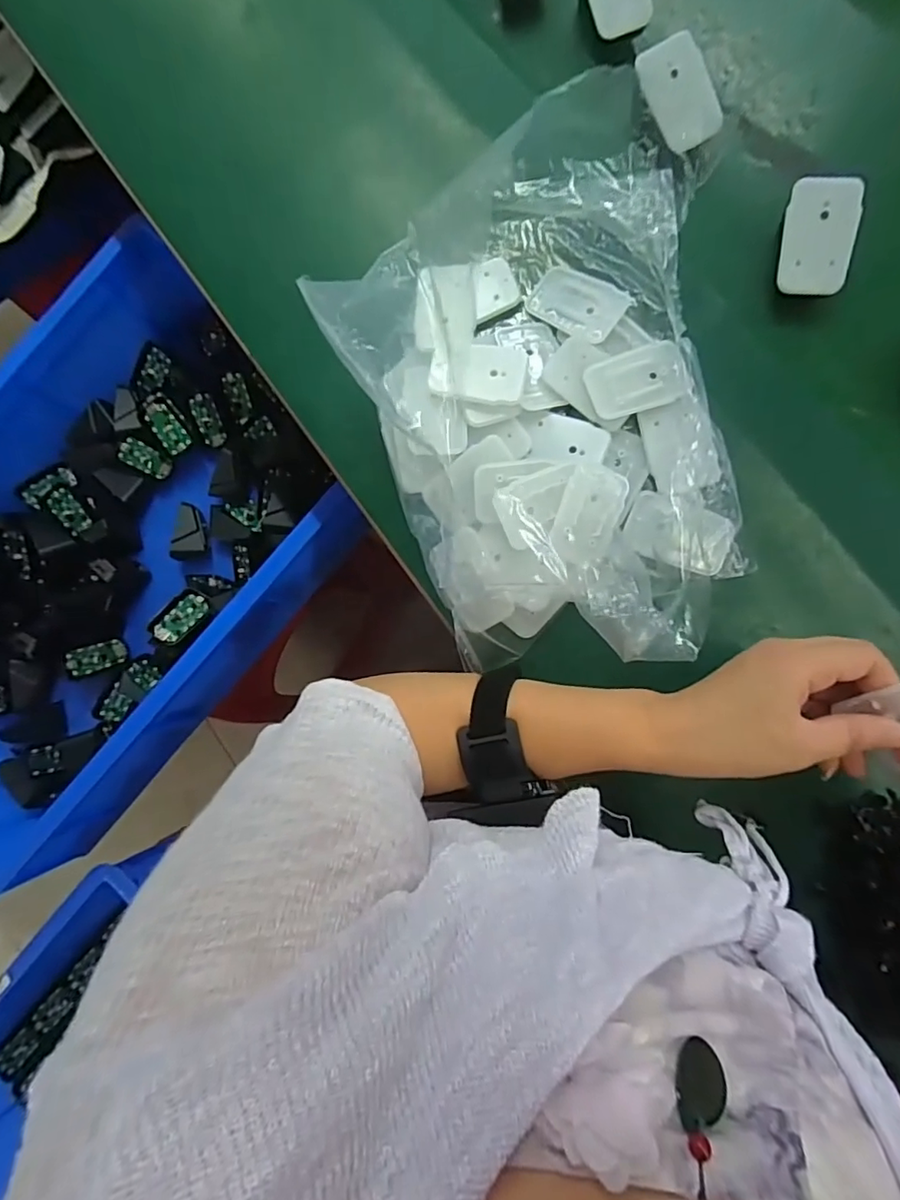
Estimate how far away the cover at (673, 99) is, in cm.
39.0
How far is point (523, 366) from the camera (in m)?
0.35
